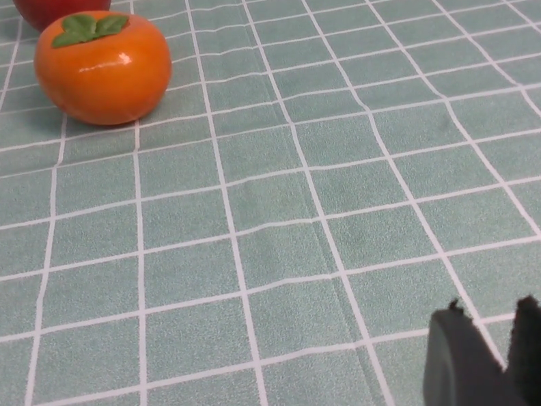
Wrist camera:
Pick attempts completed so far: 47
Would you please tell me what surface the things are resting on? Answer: A grey-green cloth with white grid lines
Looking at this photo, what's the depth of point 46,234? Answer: ~333 mm
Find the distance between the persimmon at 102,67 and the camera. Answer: ~361 mm
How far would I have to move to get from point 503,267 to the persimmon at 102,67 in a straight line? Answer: ~243 mm
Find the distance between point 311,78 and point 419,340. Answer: ~221 mm
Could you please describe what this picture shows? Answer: An orange persimmon with green leaves on top sits near a partly visible red object on a grey-green cloth with white grid lines, with dark gripper tips at the lower right edge.
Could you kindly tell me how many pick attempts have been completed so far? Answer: So far, 47 pick attempts have been completed.
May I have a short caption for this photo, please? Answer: Persimmon on a checked cloth
